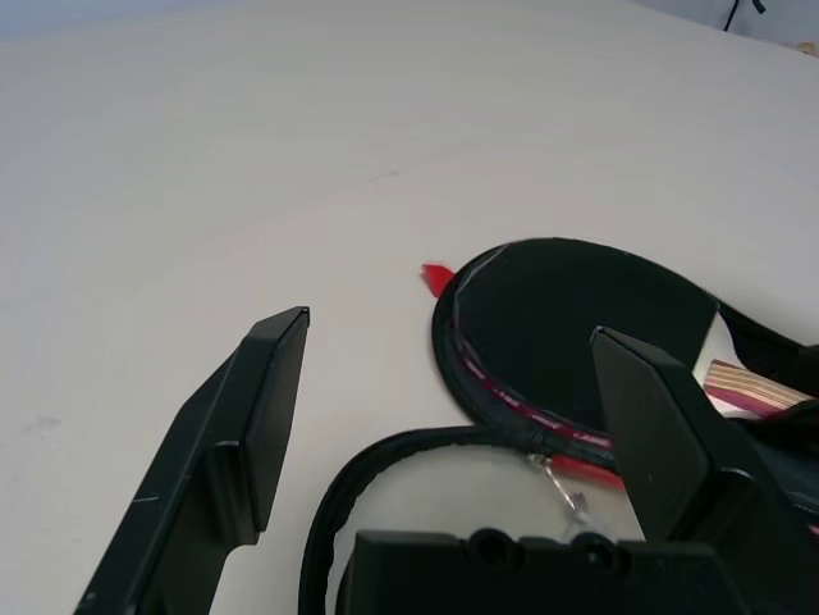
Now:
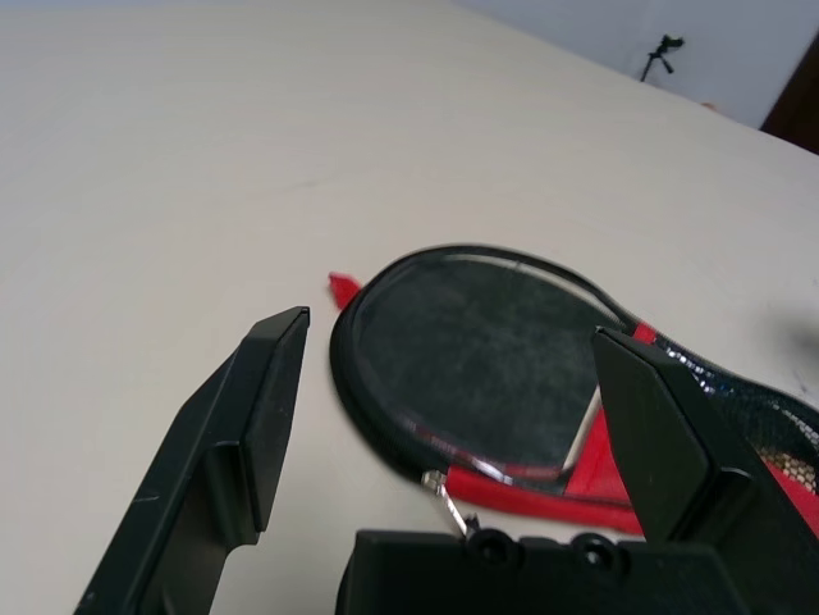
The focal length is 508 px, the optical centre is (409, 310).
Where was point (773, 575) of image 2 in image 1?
on the gripper
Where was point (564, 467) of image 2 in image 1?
hidden
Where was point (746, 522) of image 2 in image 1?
on the gripper
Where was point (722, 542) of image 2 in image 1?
on the gripper
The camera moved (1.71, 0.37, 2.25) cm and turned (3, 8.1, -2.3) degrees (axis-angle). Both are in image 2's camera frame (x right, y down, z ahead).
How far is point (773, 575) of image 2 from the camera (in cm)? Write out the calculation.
In image 1: it moves with the camera, so can't triangulate
Depth: about 7.1 cm
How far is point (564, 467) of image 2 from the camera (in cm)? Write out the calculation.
In image 1: hidden, so can't triangulate
Depth: about 23.4 cm
